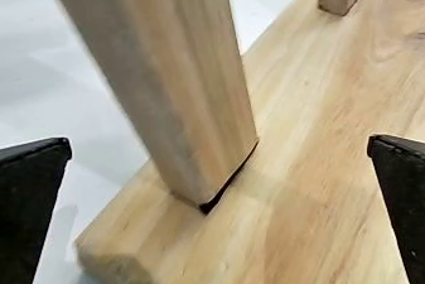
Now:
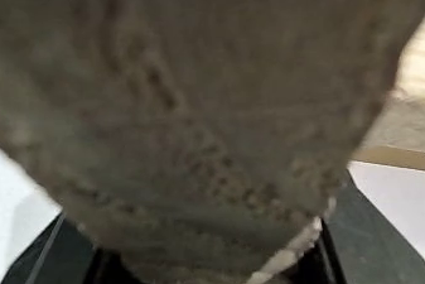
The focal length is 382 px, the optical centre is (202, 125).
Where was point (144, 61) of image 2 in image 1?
moved
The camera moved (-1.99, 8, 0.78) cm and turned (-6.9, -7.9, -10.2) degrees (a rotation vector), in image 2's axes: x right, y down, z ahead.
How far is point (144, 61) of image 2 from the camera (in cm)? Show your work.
Match in image 1: it moved, so can't triangulate
Depth: about 4.3 cm
